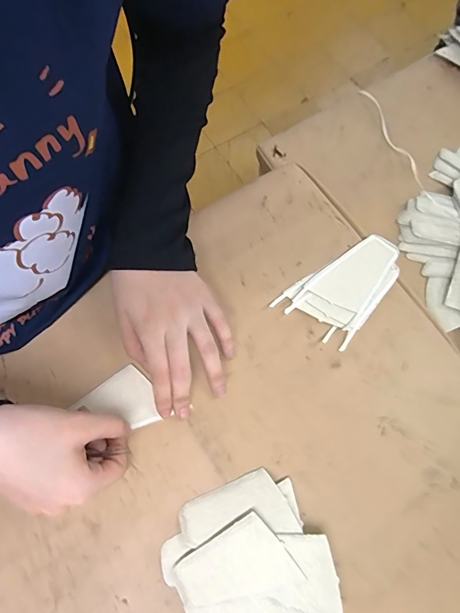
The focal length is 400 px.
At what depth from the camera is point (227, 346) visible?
35.2cm

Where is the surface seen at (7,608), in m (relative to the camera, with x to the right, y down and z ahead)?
(-0.169, 0.229, 0.280)

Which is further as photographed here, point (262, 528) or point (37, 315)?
point (37, 315)

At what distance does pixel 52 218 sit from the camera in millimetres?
257

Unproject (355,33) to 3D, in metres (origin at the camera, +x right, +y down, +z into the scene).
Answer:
(0.439, -0.959, 1.476)

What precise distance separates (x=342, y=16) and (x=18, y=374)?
67.54 inches

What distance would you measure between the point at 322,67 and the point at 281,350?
1.386 meters

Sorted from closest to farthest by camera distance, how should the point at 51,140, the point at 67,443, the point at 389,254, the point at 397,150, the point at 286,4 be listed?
the point at 51,140 → the point at 67,443 → the point at 389,254 → the point at 397,150 → the point at 286,4

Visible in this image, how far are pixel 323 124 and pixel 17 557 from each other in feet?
1.752

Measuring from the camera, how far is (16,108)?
7.75 inches

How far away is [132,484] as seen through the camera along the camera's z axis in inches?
12.49

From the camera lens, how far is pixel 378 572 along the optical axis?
0.988ft

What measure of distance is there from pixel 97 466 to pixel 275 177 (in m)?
0.324

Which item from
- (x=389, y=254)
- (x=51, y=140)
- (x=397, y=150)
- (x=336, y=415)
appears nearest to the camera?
(x=51, y=140)

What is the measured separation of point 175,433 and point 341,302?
0.633 feet

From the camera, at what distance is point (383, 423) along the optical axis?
0.343 m

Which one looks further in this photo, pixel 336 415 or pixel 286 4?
pixel 286 4

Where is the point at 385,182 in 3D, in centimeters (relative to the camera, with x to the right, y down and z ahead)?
(17.5, -14.0, 46.6)

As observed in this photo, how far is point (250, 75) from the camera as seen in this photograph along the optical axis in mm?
1444

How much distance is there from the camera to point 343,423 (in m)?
0.342

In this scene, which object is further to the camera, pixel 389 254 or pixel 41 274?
pixel 389 254

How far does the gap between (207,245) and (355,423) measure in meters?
0.216

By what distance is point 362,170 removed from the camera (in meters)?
0.472
